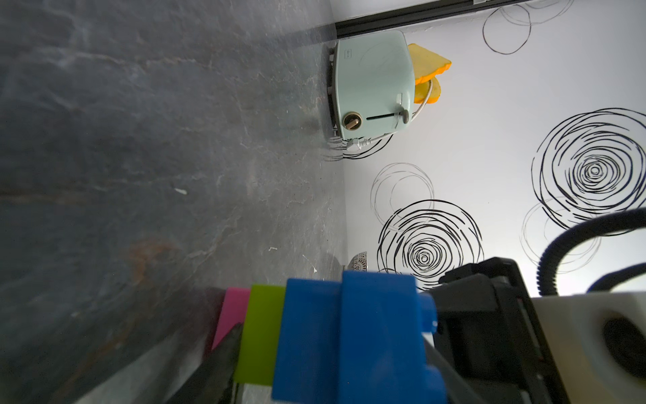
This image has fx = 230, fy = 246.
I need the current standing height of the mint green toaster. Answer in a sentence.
It's 15.1 cm tall.
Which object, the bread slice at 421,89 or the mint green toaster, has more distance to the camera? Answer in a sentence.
The bread slice is further away.
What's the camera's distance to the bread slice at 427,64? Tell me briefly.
49.0 cm or so.
